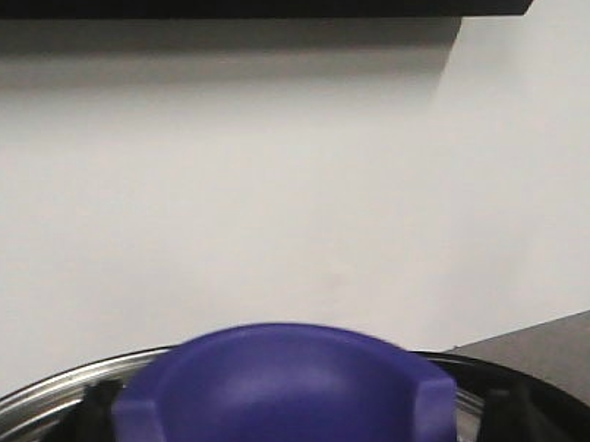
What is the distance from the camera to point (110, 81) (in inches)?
17.81

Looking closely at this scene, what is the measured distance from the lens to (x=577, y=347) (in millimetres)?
659

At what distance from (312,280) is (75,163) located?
0.668 ft

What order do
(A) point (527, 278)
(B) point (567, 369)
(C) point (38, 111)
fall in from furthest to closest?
1. (A) point (527, 278)
2. (B) point (567, 369)
3. (C) point (38, 111)

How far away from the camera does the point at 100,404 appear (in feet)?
0.325

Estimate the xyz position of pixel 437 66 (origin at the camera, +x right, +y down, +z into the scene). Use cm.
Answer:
(11.0, -11.9, 55.9)

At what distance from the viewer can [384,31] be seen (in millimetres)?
528

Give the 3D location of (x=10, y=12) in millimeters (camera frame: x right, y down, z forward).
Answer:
(-140, -103, 364)

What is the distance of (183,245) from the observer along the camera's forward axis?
1.665 feet

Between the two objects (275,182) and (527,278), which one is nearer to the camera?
(275,182)

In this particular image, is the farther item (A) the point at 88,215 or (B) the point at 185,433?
(A) the point at 88,215

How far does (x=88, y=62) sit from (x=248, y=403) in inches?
14.47

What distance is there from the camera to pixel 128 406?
10.2 centimetres

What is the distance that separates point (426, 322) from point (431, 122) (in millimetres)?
181

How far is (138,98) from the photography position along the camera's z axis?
1.519 feet

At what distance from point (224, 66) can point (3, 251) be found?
0.183 metres

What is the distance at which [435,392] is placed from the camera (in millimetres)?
115

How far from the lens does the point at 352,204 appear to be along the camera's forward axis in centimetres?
56.1

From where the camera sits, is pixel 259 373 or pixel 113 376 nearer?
pixel 259 373

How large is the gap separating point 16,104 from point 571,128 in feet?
1.520

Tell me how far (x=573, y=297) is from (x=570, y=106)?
7.88 inches

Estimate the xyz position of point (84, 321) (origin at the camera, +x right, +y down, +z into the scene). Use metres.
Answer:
(-0.143, 0.068, 0.492)

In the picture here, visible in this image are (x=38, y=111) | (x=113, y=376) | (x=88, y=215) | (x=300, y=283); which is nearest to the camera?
(x=113, y=376)
